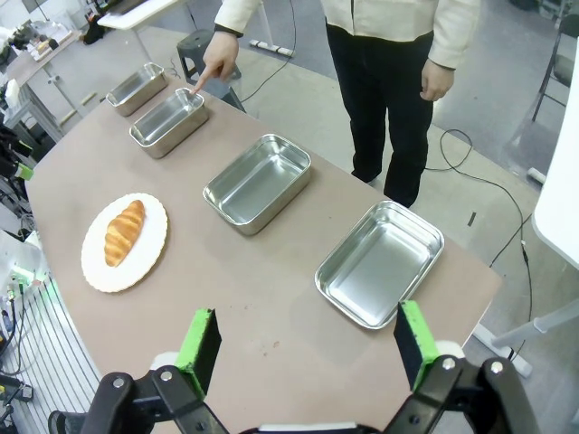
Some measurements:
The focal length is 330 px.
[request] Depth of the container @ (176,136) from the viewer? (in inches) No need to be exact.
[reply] It's 28 in away.
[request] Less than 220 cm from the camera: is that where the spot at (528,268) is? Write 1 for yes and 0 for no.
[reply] 1
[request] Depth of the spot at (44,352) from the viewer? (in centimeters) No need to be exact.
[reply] About 68 cm.
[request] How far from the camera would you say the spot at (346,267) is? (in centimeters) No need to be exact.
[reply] Maybe 51 cm.
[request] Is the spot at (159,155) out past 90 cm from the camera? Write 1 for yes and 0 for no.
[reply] 0
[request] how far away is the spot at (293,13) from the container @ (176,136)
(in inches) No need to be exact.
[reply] It comes to 112 in.
